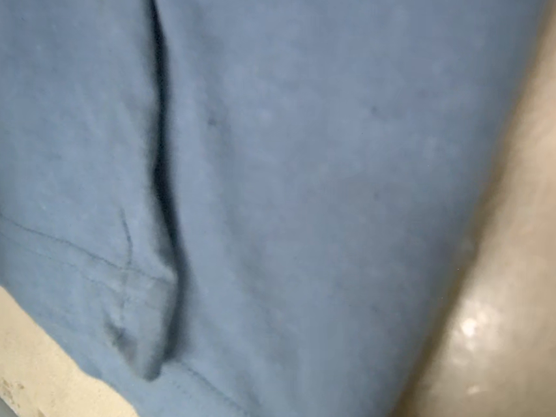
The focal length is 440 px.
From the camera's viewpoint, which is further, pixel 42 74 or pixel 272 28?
pixel 42 74

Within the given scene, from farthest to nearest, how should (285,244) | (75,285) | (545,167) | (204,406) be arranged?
(75,285) > (204,406) > (285,244) > (545,167)

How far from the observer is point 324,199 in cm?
7.2

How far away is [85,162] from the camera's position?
113mm

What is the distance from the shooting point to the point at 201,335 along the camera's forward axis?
101mm

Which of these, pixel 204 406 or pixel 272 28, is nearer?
pixel 272 28

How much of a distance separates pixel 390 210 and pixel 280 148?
2.1 cm

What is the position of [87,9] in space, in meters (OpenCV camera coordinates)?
(-0.039, -0.039, 0.102)

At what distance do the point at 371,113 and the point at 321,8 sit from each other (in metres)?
0.02

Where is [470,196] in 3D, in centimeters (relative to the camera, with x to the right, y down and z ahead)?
(2.9, -0.2, 6.3)

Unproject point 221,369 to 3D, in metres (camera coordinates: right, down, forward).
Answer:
(-0.013, 0.035, 0.101)

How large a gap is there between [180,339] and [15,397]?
153 mm

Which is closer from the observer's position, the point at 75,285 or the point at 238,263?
the point at 238,263

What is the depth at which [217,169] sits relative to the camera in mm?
85

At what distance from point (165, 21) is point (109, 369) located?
0.335 ft

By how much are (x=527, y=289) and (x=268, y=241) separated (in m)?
0.04

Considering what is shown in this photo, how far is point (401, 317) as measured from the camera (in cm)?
7.3

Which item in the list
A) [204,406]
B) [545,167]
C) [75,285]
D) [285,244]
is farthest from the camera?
[75,285]

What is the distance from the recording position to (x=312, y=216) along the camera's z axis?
0.245ft

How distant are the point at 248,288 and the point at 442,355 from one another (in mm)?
38

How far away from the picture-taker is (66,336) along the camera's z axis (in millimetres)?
156

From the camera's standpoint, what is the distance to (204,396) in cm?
10.8

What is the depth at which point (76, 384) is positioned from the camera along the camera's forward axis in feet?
0.55
